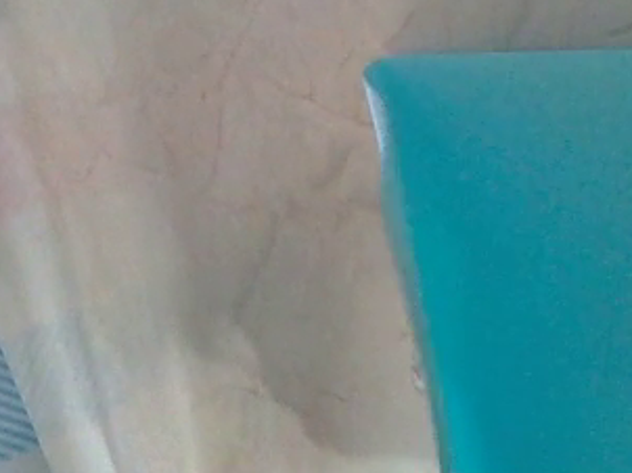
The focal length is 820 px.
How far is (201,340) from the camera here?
10.58 inches

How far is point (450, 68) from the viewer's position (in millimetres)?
119

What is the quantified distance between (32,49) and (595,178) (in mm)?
261

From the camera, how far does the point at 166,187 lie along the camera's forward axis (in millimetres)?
251

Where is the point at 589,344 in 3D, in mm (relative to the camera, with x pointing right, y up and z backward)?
(38, -15, -112)

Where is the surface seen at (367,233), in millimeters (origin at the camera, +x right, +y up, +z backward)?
(11, 1, -168)

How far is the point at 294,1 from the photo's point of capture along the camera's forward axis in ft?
0.531

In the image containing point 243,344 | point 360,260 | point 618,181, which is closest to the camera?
point 618,181

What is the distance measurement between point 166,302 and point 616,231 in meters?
0.204

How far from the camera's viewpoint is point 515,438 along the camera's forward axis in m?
0.125

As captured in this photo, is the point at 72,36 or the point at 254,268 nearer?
the point at 254,268

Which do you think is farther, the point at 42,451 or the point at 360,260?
the point at 42,451

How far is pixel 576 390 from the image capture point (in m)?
0.116

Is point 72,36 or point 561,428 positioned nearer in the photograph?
point 561,428

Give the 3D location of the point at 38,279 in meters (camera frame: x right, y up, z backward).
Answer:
(-0.137, -0.021, -0.437)

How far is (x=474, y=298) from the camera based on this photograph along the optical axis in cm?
12.3

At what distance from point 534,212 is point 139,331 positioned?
236 mm

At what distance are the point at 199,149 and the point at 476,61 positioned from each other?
11.8 cm

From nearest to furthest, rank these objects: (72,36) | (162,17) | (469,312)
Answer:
(469,312) → (162,17) → (72,36)

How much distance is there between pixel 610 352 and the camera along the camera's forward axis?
0.363 feet

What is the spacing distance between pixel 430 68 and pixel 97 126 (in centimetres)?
18.5

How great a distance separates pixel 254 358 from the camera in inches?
9.42

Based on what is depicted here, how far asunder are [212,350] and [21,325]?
11.40 inches
